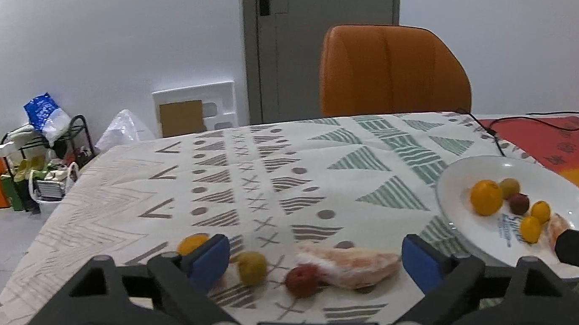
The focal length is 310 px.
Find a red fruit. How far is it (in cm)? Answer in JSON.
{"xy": [302, 280], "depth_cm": 21.6}
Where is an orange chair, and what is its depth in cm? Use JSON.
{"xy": [391, 70], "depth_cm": 81.5}
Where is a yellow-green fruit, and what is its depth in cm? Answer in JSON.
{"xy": [252, 268], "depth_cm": 22.3}
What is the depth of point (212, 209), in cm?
30.9
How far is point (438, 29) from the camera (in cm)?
130.5
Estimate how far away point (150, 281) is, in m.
0.083
